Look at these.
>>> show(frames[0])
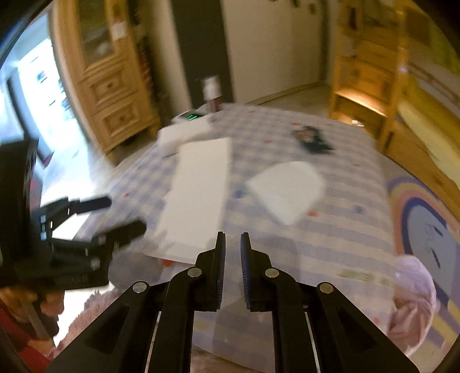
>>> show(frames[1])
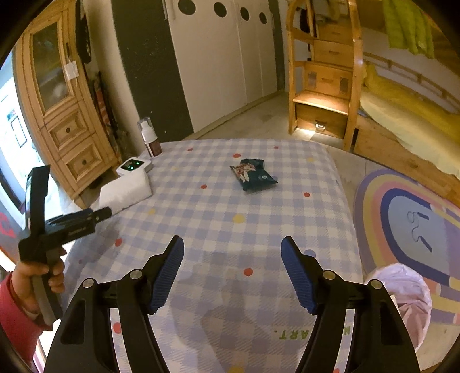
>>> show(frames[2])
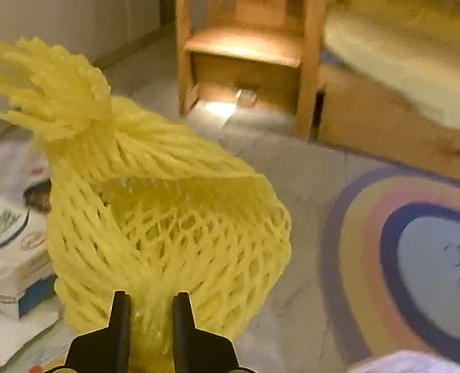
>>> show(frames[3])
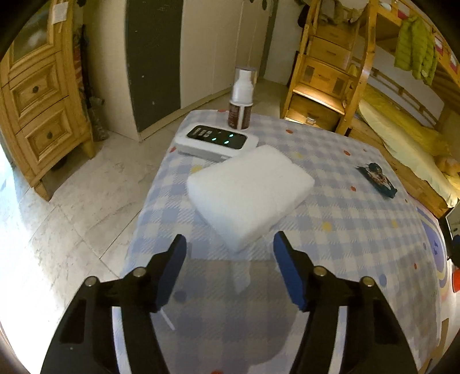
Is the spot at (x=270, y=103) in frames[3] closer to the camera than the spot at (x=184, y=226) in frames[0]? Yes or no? No
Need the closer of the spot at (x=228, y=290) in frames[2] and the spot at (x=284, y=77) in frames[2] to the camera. The spot at (x=228, y=290) in frames[2]
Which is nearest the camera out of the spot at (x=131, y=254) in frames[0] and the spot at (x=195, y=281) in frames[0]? The spot at (x=195, y=281) in frames[0]
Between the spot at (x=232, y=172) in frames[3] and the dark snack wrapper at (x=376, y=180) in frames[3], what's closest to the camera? The spot at (x=232, y=172) in frames[3]
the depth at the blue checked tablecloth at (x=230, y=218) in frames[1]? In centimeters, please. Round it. 23 cm
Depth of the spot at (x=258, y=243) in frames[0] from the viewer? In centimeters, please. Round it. 18 cm
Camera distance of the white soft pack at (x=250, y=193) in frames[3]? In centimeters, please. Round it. 14 cm
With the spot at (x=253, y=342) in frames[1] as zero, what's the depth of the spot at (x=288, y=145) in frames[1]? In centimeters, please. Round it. 22 cm
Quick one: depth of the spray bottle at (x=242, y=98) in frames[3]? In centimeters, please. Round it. 21 cm
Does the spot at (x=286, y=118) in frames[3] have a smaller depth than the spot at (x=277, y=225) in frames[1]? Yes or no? No
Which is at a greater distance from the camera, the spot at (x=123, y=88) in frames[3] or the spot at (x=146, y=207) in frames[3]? The spot at (x=123, y=88) in frames[3]
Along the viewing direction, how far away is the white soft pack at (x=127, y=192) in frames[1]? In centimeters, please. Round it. 26 cm
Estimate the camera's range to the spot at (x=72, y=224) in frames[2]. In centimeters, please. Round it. 14 cm
